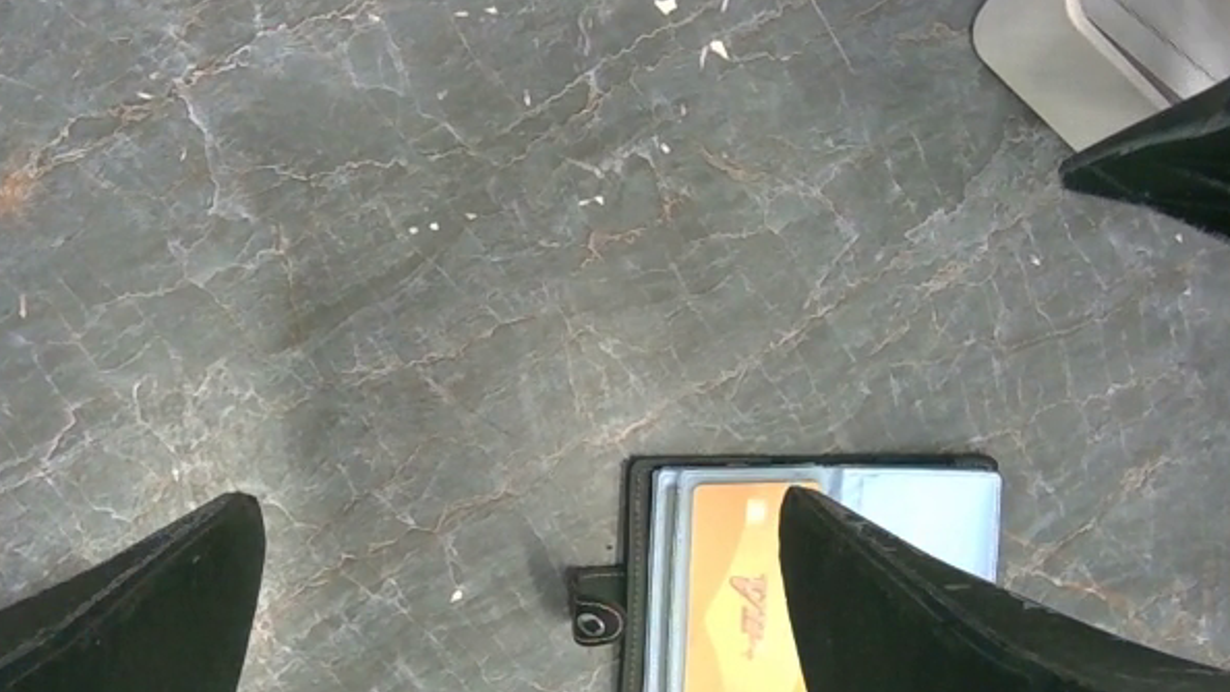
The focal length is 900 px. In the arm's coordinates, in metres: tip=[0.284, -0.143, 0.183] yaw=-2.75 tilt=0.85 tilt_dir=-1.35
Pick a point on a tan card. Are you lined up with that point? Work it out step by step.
Tan card: pixel (744, 670)
Going straight down, the gripper lands at: (429, 426)
Gap right in the image ≈ 0.118 m
Gap up in the image ≈ -0.095 m
Image right, in the arm's axes = (cos(yaw), sin(yaw)) = (cos(-2.75), sin(-2.75)) = (-0.924, -0.382)
Image up, in the arm's axes = (-sin(yaw), cos(yaw)) = (0.382, -0.924)
Move = gap right * image right + gap up * image up = 0.118 * (-0.924, -0.382) + (-0.095) * (0.382, -0.924) = (-0.145, 0.043) m
New position = tip + move = (0.284, -0.143) + (-0.145, 0.043) = (0.139, -0.100) m
Length of the move = sqrt((-0.145)^2 + 0.043^2) = 0.151 m
Lined up (within 0.02 m)? 0.151 >= 0.02, so no
